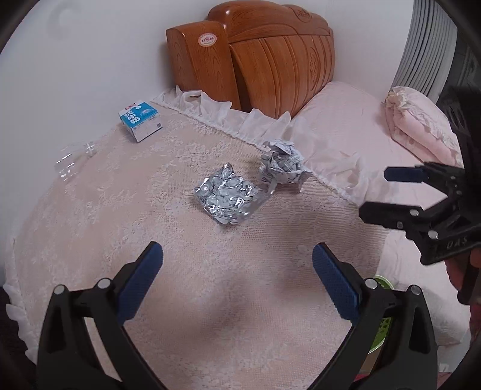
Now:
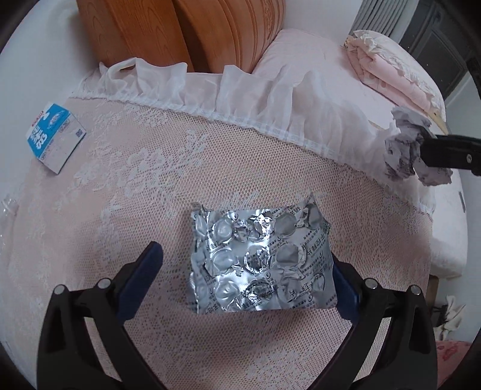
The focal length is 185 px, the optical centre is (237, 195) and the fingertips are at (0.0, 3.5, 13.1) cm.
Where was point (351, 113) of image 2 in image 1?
[322, 143]
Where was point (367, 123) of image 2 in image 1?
[335, 151]
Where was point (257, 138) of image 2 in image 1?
[254, 149]
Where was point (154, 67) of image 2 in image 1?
[212, 100]
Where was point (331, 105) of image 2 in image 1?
[306, 136]
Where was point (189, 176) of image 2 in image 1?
[214, 159]
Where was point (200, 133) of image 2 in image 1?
[226, 142]
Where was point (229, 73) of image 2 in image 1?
[253, 114]
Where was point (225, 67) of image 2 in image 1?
[252, 110]
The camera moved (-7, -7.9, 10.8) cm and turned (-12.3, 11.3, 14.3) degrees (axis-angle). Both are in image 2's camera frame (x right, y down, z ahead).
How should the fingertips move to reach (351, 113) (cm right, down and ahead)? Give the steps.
In image 1: (322, 143)
Lens distortion: too large to triangulate
Depth by eye ≈ 15.9 cm
Right of the camera ≈ 12.4 cm
Down from the camera ≈ -9.0 cm
Offset = (right, down, depth) − fingertips = (12.4, -9.0, 15.9) − (0.0, 3.5, 13.1) = (12.4, -12.5, 2.8) cm
Is that point where the fingertips would close? no
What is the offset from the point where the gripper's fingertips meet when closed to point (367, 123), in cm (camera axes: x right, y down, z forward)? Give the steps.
In image 1: (335, 151)
Lens distortion: too large to triangulate
Depth by eye ≈ 15.9 cm
Right of the camera ≈ 14.7 cm
Down from the camera ≈ -8.2 cm
Offset = (right, down, depth) − fingertips = (14.7, -8.2, 15.9) − (0.0, 3.5, 13.1) = (14.7, -11.7, 2.8) cm
Is that point where the fingertips would close? no
